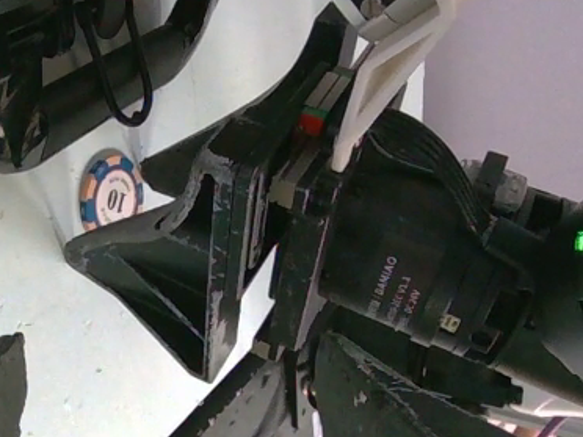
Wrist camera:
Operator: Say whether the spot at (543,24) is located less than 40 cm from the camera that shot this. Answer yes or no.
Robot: No
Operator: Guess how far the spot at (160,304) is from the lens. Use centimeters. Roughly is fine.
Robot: 25 cm
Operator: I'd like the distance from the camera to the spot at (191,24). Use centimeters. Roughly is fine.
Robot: 29 cm
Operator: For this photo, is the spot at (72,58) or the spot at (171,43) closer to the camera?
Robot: The spot at (72,58)
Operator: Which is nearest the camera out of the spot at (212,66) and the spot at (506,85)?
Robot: The spot at (212,66)
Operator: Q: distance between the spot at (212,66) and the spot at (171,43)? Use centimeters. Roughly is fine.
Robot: 7 cm
